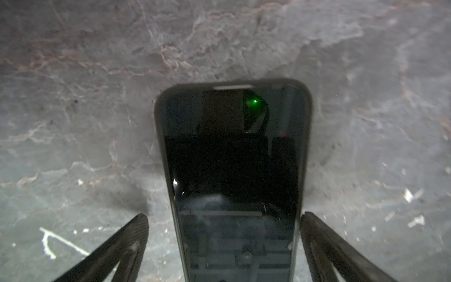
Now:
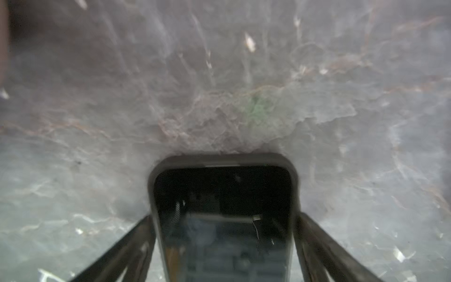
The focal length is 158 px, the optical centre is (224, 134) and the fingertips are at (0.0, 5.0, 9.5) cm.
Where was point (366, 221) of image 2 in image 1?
[373, 157]
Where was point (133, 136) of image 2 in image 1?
[131, 68]
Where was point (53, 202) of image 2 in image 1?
[50, 149]
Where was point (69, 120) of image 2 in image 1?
[63, 51]
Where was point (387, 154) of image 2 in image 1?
[395, 79]
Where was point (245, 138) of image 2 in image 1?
[249, 65]
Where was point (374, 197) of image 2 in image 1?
[382, 129]
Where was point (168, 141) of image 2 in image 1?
[169, 72]
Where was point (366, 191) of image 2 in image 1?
[374, 123]
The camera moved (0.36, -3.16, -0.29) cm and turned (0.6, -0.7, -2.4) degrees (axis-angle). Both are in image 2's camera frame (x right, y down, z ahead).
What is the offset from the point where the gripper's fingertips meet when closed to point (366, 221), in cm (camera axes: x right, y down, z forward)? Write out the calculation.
Match in image 1: (373, 157)
Lens distortion: small
Without the rotation = (373, 157) rotated by (-0.6, 0.7, 2.4) degrees = (376, 165)
Parallax in y = 165 - 221 = -56 px
Pixels from centre = 165 - 134 = 31 px
Depth = (focal length · move down - pixels from centre · move ahead) / parallax = (158 · (-3.16) - 31 · (-0.29)) / (-56) = (-499.28 - (-8.99)) / (-56) = -490.29 / (-56) = 8.8 cm
Right of the camera ≈ 7.8 cm
Down from the camera ≈ 4.5 cm
From the fingertips = (right, down, depth) - fingertips = (7.8, 4.5, 8.8) - (0.0, 5.0, 9.5) = (7.8, -0.5, -0.7) cm
Would the fingertips close on that exact spot? no
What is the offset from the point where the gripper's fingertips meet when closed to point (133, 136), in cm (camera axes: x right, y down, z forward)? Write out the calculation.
Match in image 1: (131, 68)
Lens distortion: small
Without the rotation = (131, 68) rotated by (-0.6, 0.7, 2.4) degrees = (137, 67)
Parallax in y = 67 - 136 = -69 px
Pixels from centre = 67 - 134 = -67 px
Depth = (focal length · move down - pixels from centre · move ahead) / parallax = (158 · (-3.16) - (-67) · (-0.29)) / (-69) = (-499.28 - 19.43) / (-69) = -518.71 / (-69) = 7.5 cm
Right of the camera = (x - centre x) · depth / focal length = (133 - 224) · 7.5 / 158 = -4.3 cm
Down from the camera = (y - centre y) · depth / focal length = (136 - 134) · 7.5 / 158 = 0.1 cm
From the fingertips = (right, down, depth) - fingertips = (-4.3, 0.1, 7.5) - (0.0, 5.0, 9.5) = (-4.3, -4.9, -2.0) cm
Would the fingertips close on that exact spot? no
